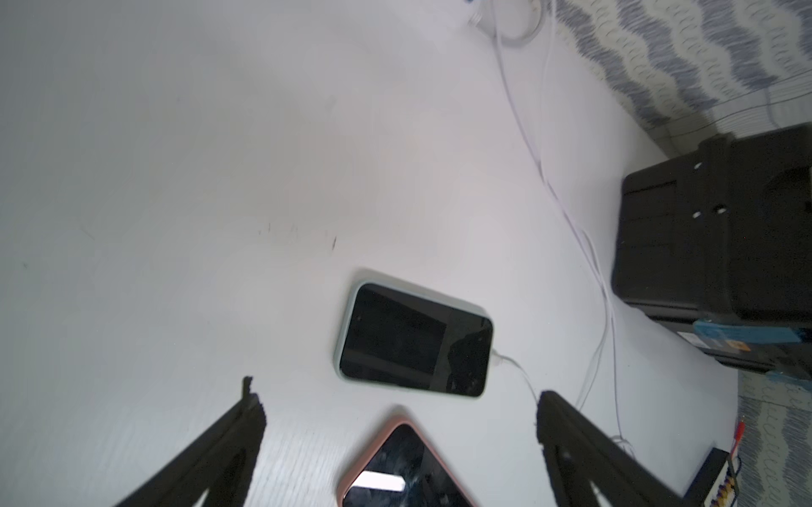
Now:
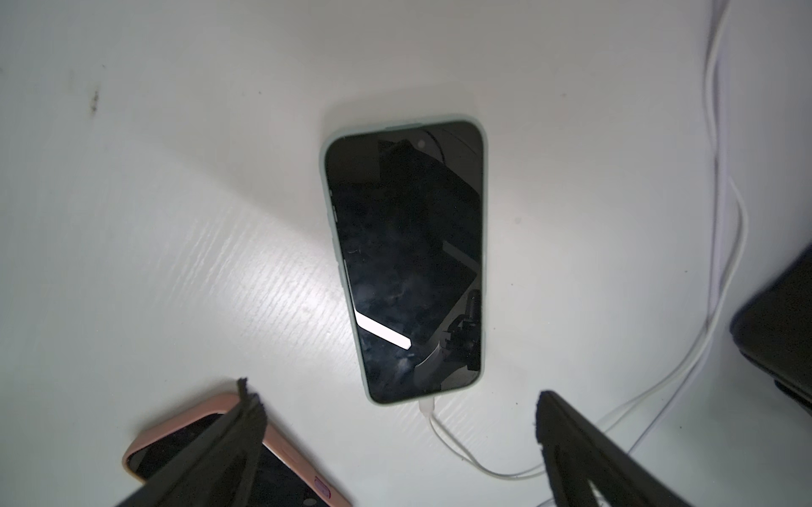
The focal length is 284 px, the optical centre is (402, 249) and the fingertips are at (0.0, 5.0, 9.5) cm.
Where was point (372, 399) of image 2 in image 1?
[471, 396]
